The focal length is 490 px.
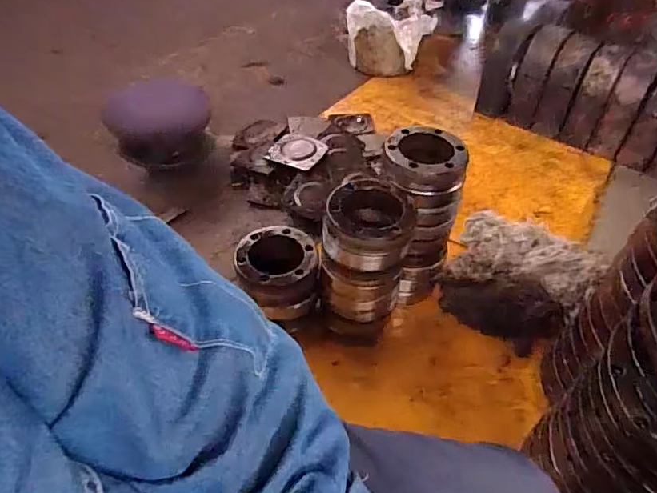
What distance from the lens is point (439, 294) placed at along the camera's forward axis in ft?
3.48

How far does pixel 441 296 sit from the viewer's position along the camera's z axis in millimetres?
1057

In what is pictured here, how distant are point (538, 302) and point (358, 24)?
109.8cm

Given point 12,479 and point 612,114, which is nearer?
point 12,479

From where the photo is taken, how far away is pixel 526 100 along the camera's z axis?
1.45 metres

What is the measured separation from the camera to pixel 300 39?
1.85 metres

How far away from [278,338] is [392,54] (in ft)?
5.05

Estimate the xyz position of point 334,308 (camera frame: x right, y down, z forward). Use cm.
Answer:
(1.4, 11.7, 92.3)

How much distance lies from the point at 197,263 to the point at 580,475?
55.6 cm

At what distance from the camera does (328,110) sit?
155.6 centimetres

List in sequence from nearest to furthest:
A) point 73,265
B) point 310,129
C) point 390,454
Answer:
point 73,265, point 390,454, point 310,129

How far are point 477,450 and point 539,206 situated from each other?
973mm

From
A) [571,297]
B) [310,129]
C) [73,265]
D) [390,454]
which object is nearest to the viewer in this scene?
[73,265]

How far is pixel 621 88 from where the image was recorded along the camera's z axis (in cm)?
127.5

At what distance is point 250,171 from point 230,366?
3.687 feet

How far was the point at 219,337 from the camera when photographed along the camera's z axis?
0.24 metres

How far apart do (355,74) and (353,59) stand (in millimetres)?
48

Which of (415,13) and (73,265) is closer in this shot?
(73,265)

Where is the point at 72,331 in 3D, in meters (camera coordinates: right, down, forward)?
(-0.093, 0.031, 0.186)

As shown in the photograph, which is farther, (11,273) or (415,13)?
(415,13)

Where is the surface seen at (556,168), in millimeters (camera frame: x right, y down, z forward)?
(648, -221, 1352)

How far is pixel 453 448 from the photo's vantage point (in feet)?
1.42

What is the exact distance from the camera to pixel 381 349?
1.01 metres
